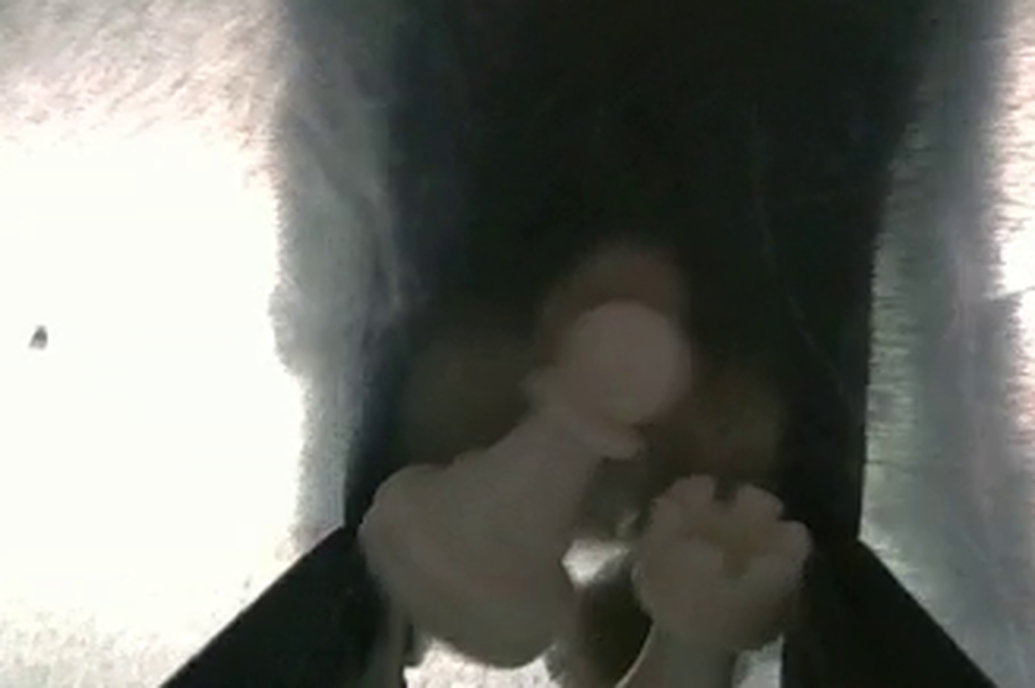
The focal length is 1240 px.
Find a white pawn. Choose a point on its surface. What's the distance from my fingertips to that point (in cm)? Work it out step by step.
Where the fingertips would meet: at (607, 585), depth ≈ 9.6 cm
White pawn: at (468, 534), depth ≈ 8.4 cm
Forward = object depth - fingertip depth = 8.4 - 9.6 = -1.2 cm
Right of the fingertips ≈ -1.0 cm
Down from the fingertips ≈ -0.8 cm
Straight-line distance = √(forward² + right² + down²) = √((-1.2)² + (-1.0)² + (-0.8)²) = 1.8 cm
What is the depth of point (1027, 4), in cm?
7.7
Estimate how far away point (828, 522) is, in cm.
9.2
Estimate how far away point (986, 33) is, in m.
0.077
